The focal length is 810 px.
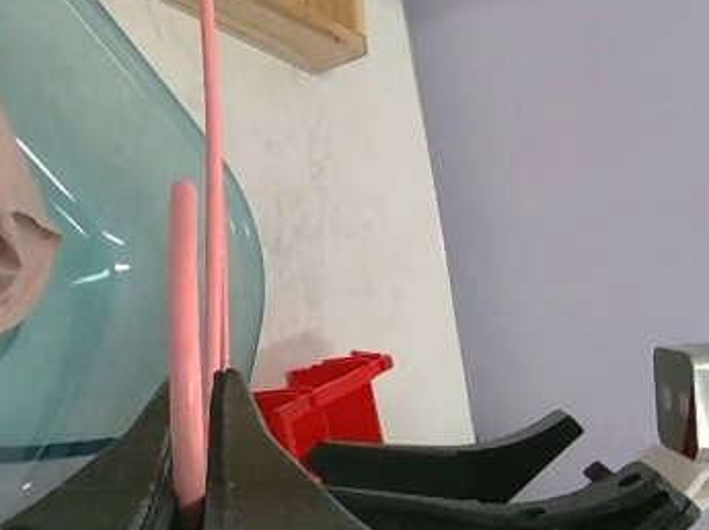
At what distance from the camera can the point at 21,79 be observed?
40.6 cm

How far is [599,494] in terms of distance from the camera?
0.966ft

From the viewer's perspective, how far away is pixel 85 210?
450 mm

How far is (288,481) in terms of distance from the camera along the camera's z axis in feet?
0.296

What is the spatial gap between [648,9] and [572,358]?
0.353m

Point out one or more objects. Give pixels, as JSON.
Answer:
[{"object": "clear teal glass dish", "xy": [101, 202]}, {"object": "thin pink wire hanger", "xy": [212, 103]}]

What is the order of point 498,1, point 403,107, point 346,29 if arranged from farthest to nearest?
point 498,1 > point 403,107 > point 346,29

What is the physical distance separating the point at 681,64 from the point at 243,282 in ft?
1.842

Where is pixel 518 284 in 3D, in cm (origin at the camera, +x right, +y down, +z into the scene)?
(17.4, 2.2, 90.3)

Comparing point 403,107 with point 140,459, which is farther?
point 403,107

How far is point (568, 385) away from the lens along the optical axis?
0.880 m

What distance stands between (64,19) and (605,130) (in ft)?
2.010

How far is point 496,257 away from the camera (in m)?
0.914

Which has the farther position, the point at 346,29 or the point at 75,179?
the point at 346,29

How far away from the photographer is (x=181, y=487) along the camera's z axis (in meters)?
0.091

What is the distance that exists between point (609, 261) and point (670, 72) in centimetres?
18.9

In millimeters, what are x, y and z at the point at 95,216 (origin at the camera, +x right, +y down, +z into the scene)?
(-150, -28, 455)

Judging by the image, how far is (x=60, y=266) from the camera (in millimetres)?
430
